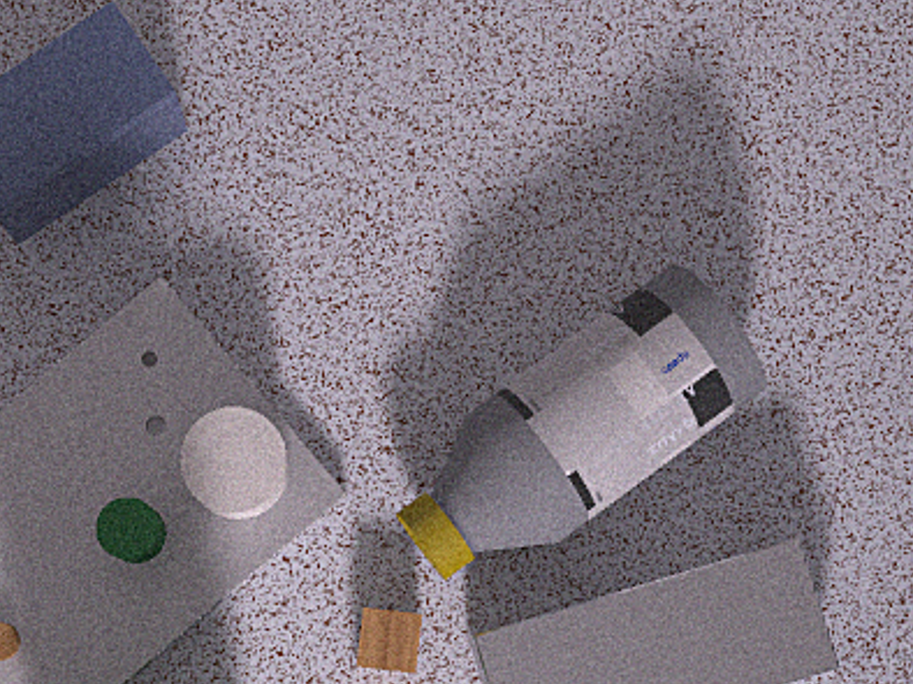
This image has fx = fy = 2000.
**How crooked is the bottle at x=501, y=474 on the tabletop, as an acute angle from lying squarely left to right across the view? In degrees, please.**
37

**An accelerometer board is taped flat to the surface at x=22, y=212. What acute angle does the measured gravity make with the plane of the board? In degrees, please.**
0

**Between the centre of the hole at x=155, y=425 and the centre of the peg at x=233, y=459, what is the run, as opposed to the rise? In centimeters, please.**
3.4

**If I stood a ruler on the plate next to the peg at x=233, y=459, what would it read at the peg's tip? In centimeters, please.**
3.1

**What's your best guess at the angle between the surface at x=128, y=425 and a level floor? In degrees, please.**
0

